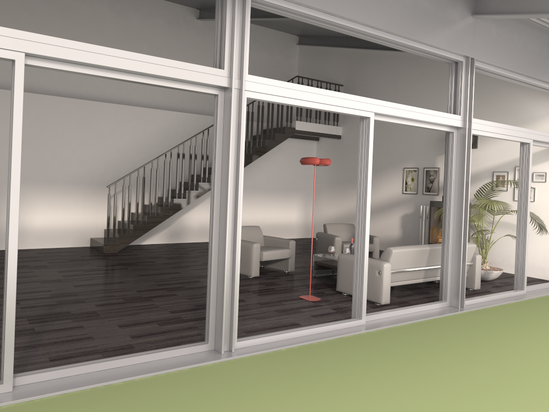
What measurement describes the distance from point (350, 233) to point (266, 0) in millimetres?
6022

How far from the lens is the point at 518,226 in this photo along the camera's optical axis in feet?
22.4

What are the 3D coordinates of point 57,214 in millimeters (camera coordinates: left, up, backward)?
(4315, -531, -9454)

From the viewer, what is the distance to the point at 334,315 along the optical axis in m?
5.32

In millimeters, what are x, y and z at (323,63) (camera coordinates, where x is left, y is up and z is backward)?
(-1335, 3425, -13071)

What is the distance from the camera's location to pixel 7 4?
9732 millimetres

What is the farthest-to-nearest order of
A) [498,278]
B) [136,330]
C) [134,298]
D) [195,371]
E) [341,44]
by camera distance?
[341,44] → [498,278] → [134,298] → [136,330] → [195,371]

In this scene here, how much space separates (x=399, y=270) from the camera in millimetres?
5987

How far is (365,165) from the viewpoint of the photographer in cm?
492

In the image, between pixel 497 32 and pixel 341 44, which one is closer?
pixel 497 32

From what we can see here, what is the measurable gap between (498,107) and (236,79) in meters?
6.69

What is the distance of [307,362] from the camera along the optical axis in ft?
12.6

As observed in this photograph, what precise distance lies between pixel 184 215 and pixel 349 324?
6.87 meters

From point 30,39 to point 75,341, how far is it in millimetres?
2528

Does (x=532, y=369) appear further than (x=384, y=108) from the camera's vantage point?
No

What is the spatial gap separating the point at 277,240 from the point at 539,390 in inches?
190

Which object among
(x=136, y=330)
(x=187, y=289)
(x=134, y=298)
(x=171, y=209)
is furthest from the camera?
(x=171, y=209)

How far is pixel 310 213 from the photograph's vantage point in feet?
43.2

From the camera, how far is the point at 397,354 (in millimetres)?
4140

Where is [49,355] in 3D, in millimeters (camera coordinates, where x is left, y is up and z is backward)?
(1798, -1337, -3789)

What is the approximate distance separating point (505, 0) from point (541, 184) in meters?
3.96

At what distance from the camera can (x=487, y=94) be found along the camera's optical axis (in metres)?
9.06

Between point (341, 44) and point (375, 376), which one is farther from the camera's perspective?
point (341, 44)
